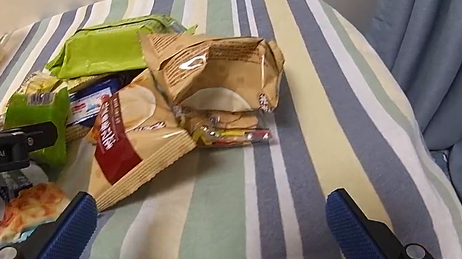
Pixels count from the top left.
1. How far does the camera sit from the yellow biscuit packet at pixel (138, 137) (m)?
Around 0.156 m
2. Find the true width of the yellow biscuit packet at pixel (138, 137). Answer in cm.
Around 6.0 cm
